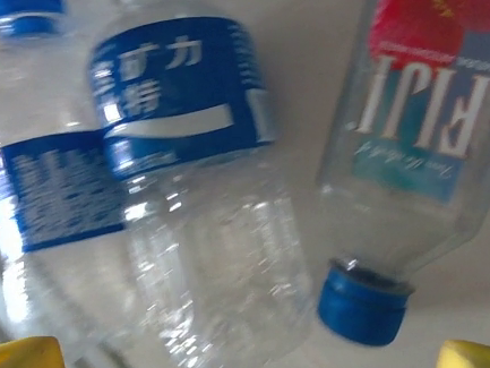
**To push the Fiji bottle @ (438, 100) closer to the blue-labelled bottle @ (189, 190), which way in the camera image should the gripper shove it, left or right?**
left

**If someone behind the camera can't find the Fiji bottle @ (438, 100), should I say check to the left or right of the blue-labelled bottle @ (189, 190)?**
right

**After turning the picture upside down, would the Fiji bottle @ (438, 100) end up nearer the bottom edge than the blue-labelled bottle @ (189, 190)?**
yes

